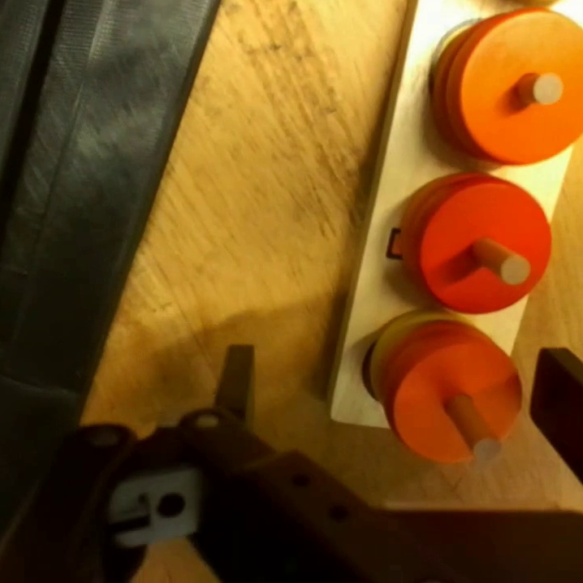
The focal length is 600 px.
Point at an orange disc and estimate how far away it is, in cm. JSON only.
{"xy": [469, 208], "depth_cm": 15.0}
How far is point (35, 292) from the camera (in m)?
0.167
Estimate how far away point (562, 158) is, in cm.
16.8
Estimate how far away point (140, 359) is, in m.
0.192
